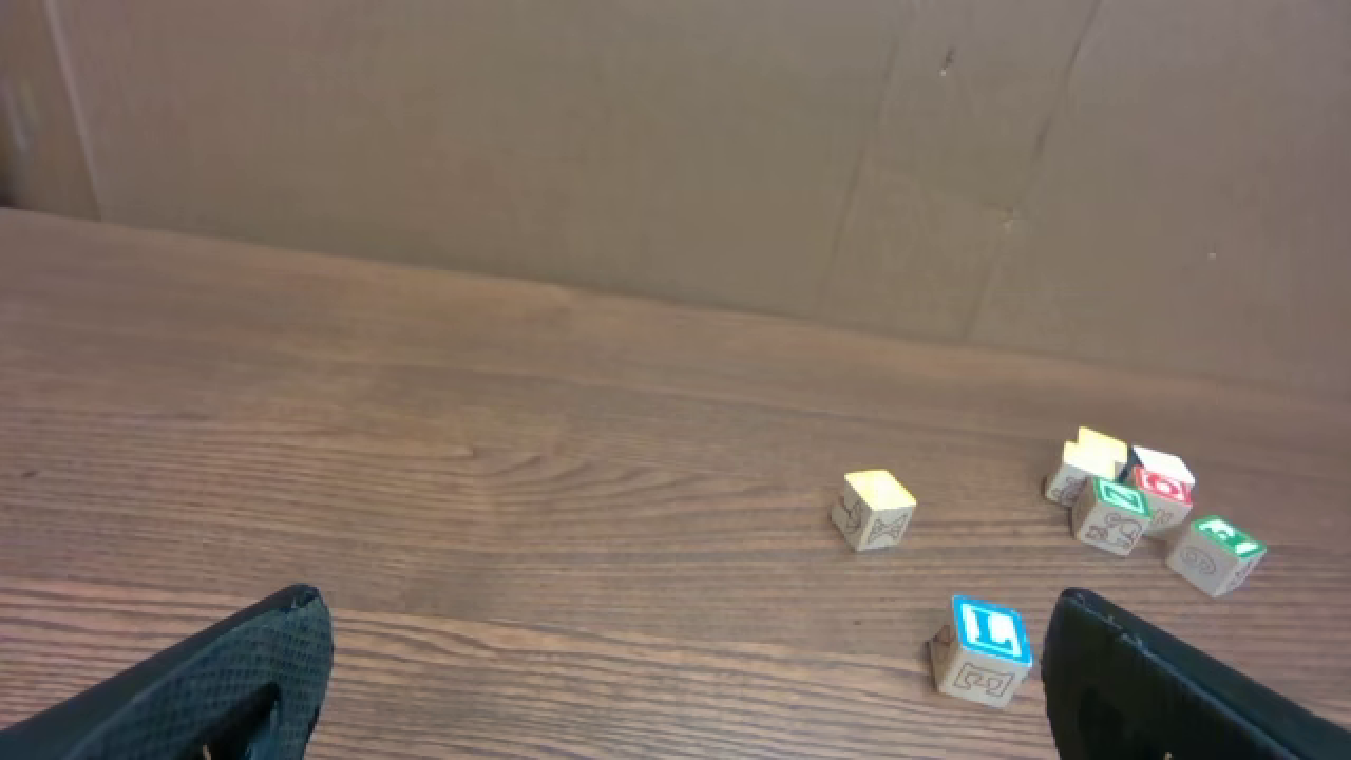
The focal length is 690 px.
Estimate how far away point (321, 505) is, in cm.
33.9
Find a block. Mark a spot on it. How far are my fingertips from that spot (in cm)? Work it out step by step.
Where the fingertips would meet: pixel (671, 624), depth: about 9.5 cm
Block: pixel (978, 647), depth: about 28.7 cm
Forward = object depth - fingertip depth = 28.7 - 9.5 = 19.2 cm
Right of the fingertips: about 12.7 cm
Down from the fingertips: about 7.8 cm
Straight-line distance = sqrt(forward^2 + right^2 + down^2) = sqrt(19.2^2 + 12.7^2 + 7.8^2) = 24.3 cm
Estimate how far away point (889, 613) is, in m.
0.337
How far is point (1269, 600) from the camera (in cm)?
39.0
